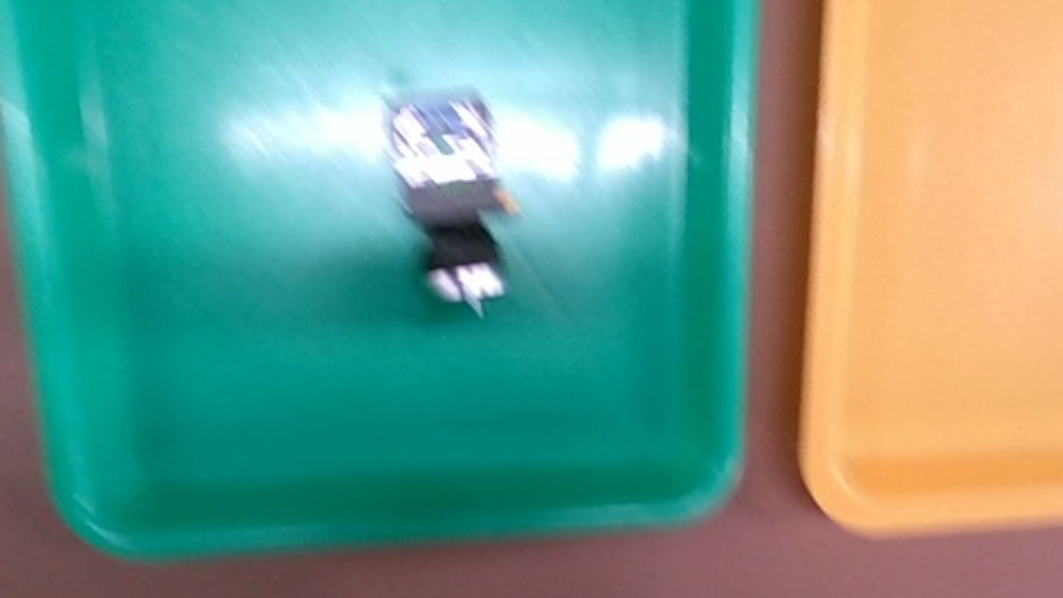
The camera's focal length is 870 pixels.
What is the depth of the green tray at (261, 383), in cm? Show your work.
Real size ≈ 25.2 cm
Edge pixels: (12, 207), (747, 207)
Size in pixels = 747 − 12 = 735 px
Depth = focal length × real size / size in pixels = 870 × 25.2 / 735 = 29.8 cm
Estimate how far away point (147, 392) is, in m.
0.323
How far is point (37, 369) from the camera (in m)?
0.293
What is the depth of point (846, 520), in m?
0.360
